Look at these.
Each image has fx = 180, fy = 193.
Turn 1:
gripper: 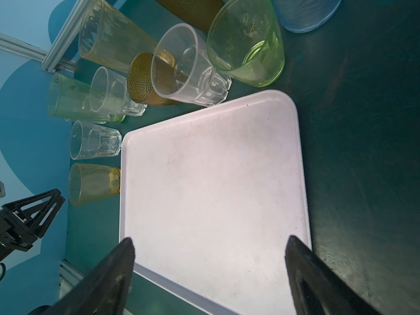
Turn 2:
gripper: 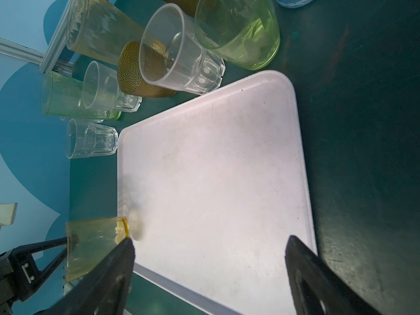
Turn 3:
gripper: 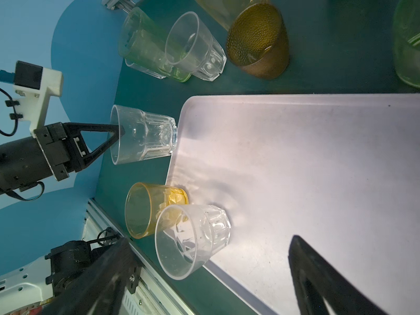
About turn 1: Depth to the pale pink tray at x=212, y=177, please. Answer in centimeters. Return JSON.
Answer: {"estimate_cm": 26.9}
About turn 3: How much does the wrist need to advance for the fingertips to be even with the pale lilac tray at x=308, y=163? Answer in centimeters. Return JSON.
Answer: {"estimate_cm": 13.3}
